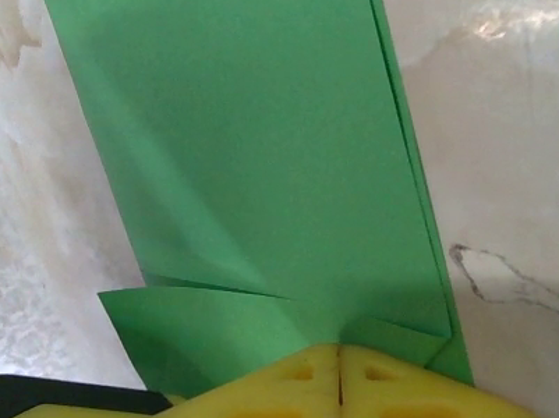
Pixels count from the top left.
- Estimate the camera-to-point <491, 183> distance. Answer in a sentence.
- The estimated depth of point <491, 183> from the camera is 6.0 centimetres.
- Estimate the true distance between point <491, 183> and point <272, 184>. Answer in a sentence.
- distance from point <491, 183> to point <272, 184> is roughly 4.0 centimetres
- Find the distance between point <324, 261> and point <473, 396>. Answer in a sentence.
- The real-world distance between point <324, 261> and point <473, 396> is approximately 3.0 centimetres.
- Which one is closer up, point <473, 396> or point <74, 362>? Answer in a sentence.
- Of point <473, 396> and point <74, 362>, the shallower in depth is point <473, 396>.
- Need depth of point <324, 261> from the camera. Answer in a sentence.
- Relative to the camera, point <324, 261> sits at a depth of 8.8 centimetres.
